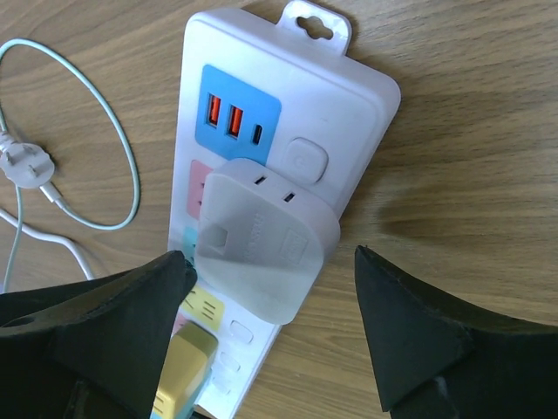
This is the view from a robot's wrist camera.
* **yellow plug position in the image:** [179, 367]
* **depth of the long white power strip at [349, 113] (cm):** 10.6
